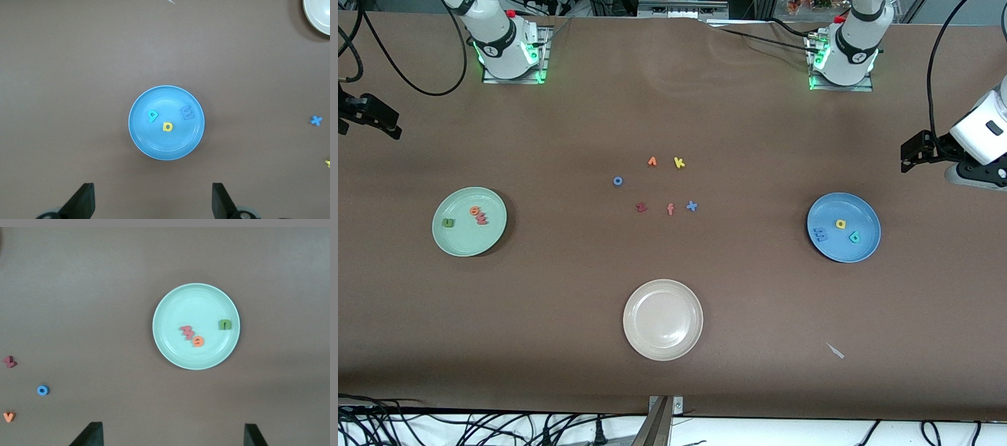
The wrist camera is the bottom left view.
how far in front of the tool tip is the green plate near <177, 310>, along the approach
Answer: roughly 404 millimetres
Tell me the up/down offset of the green plate near <177, 310> relative to the end effector's line of sight in the wrist image.
Answer: up: 87 millimetres
